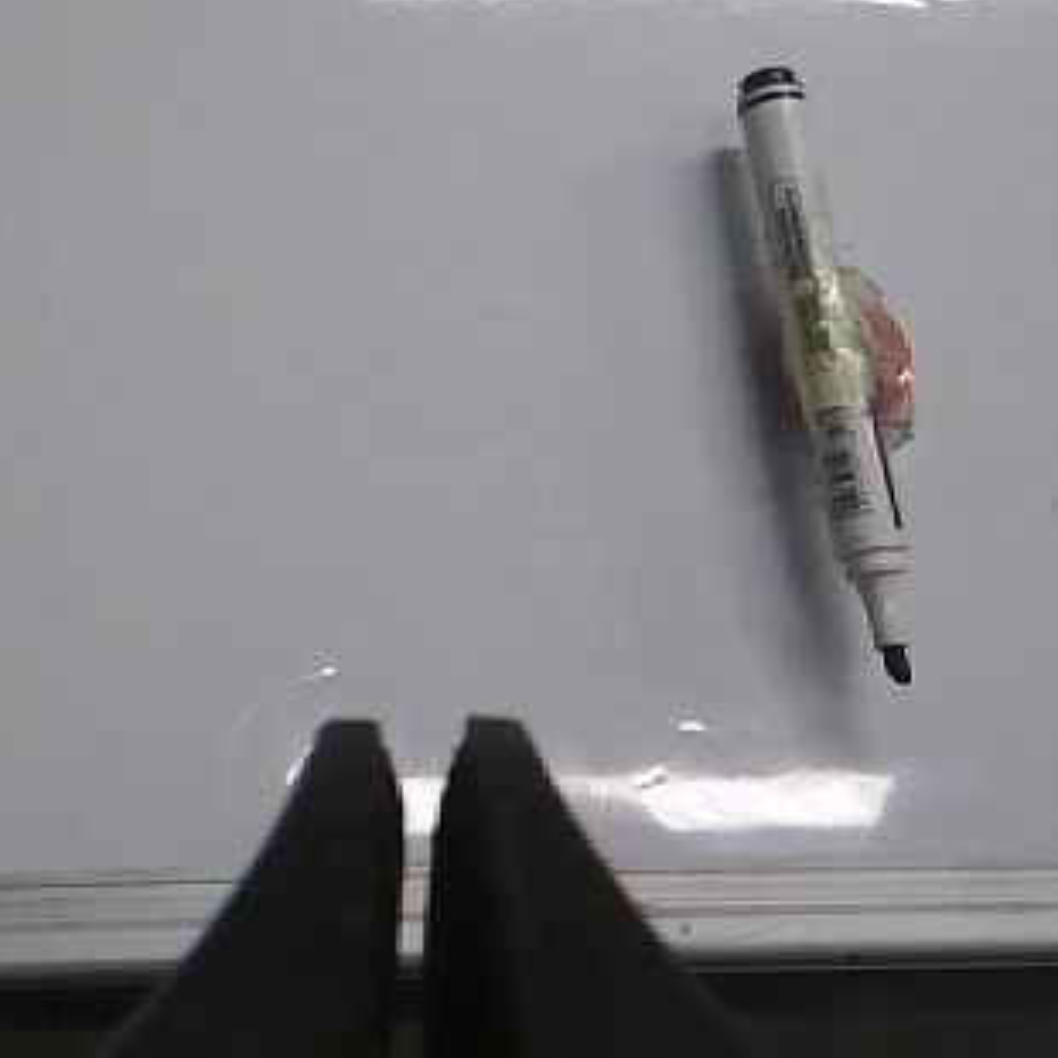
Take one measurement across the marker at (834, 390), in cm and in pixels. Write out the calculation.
True size ~ 13.6 cm
Edge pixels: (763, 68), (899, 681)
Size in pixels = sqrt((899 - 763)**2 + (681 - 68)**2) = 628 px
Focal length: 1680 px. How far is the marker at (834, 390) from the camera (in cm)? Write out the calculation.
Distance = focal length * true size / size in pixels = 1680 * 13.6 / 628 = 36.4 cm
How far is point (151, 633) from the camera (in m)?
0.345
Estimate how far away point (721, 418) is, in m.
0.373
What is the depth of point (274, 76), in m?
0.390
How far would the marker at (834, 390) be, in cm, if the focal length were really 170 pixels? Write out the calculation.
Distance = focal length * true size / size in pixels = 170 * 13.6 / 628 = 3.7 cm
